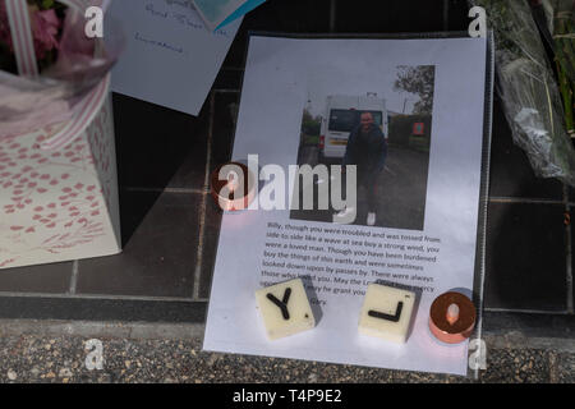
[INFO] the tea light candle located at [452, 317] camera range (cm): 66.5
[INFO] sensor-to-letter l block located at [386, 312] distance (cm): 67.4
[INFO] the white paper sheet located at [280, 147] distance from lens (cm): 72.6
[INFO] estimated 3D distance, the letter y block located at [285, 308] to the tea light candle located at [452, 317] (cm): 12.9
